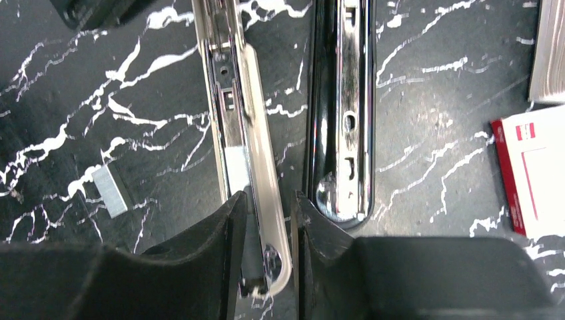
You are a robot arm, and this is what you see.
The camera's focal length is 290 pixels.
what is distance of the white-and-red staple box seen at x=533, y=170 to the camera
Its depth is about 159mm.

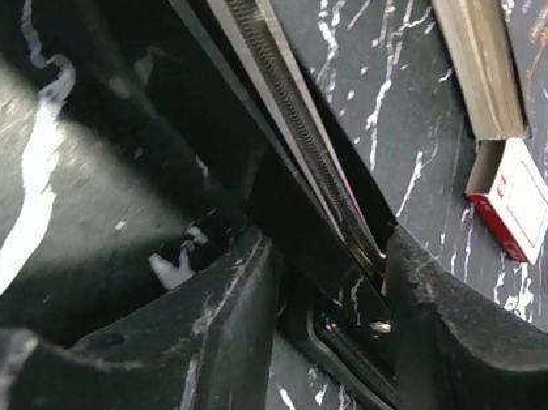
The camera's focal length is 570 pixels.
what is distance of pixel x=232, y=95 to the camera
Its depth is about 109mm.

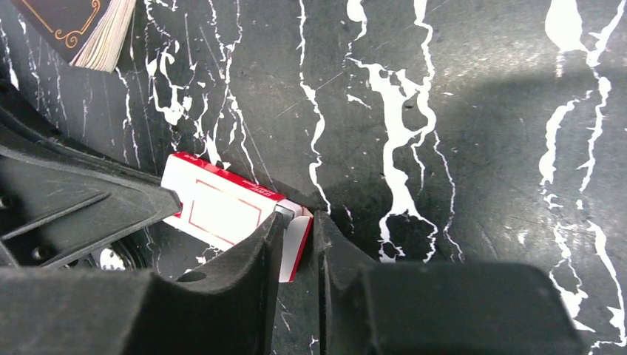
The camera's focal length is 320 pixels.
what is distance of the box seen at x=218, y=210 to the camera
Its depth is about 165mm.

